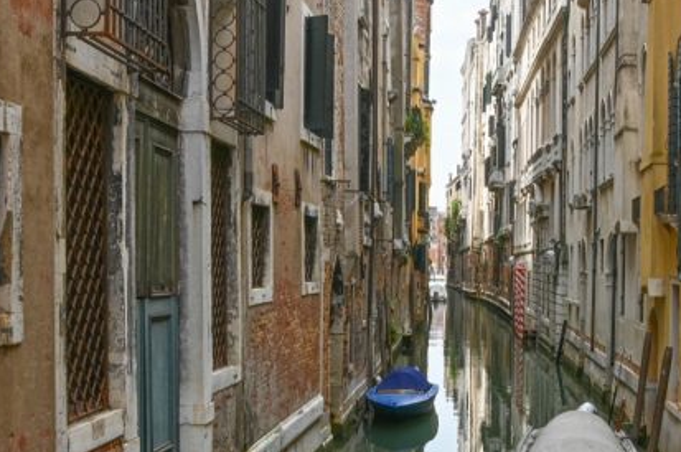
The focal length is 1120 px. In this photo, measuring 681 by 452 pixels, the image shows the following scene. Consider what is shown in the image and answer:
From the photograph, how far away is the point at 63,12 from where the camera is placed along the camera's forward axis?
553cm

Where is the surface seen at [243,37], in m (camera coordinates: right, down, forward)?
(-0.73, -1.45, 8.84)

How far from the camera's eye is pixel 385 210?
20.6 m

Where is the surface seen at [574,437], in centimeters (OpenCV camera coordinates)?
(229, 208, 1078)

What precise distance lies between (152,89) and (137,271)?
117 cm

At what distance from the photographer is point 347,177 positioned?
15.6m

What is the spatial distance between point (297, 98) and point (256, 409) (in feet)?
11.5

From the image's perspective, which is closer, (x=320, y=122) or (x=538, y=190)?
(x=320, y=122)

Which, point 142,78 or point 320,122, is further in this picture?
point 320,122

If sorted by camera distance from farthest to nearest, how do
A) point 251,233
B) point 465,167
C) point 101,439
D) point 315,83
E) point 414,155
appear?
1. point 465,167
2. point 414,155
3. point 315,83
4. point 251,233
5. point 101,439

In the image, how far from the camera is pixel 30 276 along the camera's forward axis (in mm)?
5053

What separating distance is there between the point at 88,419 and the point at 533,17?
29.2m

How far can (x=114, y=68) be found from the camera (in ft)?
20.6

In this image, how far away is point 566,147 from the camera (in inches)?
990

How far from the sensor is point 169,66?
7195mm

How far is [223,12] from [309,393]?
16.8 feet

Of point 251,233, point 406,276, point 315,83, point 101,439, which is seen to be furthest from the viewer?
point 406,276

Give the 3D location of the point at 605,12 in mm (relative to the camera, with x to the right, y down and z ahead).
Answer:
(4420, -3550, 18449)

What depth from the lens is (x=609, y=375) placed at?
17734 millimetres

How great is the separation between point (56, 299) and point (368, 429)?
36.6 feet

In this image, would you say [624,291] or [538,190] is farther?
[538,190]

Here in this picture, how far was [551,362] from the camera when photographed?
25.6 m

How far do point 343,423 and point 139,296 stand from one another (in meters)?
8.18
